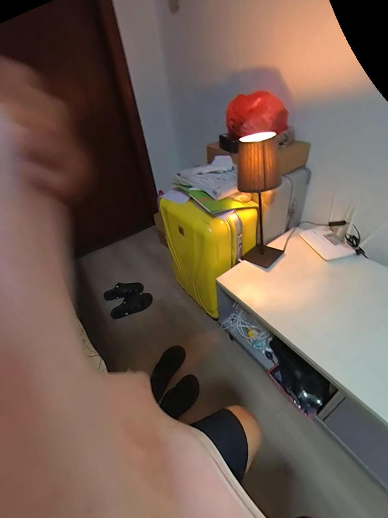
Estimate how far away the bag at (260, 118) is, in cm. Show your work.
Edges: (225, 115), (288, 115)
Actual size ≈ 24.1 cm
Apparent size = 288 − 225 = 63 px
Focal length ≈ 230 px
Distance from the camera = focal length × actual size ÷ apparent size = 230 × 24.1 ÷ 63 = 88.0 cm
